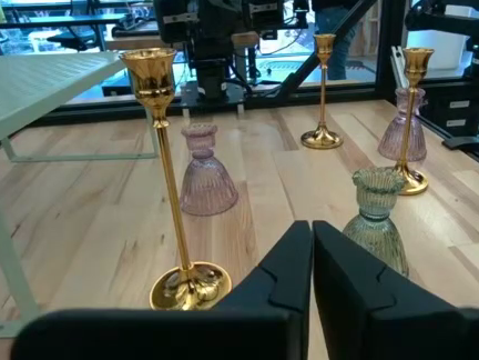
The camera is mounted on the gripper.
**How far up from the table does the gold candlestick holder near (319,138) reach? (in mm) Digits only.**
158

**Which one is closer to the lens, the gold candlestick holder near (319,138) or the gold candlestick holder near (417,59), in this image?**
gold candlestick holder near (417,59)

